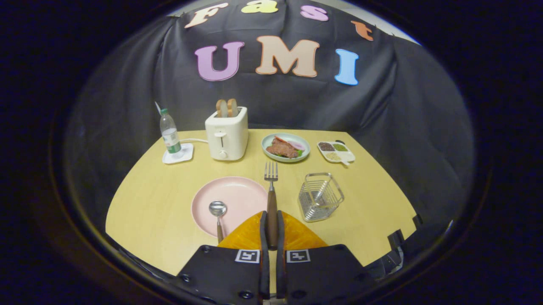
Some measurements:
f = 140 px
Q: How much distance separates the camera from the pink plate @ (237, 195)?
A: approx. 0.361 metres
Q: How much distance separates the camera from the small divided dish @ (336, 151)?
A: approx. 0.586 metres
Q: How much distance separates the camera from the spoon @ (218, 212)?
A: approx. 0.301 metres
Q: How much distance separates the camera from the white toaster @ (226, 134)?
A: approx. 0.412 metres
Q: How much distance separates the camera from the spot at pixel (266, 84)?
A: approx. 0.686 metres
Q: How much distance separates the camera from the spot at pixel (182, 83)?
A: approx. 0.605 metres
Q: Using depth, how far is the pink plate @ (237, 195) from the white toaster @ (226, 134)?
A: approx. 0.212 metres
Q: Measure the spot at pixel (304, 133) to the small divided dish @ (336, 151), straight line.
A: approx. 0.242 metres
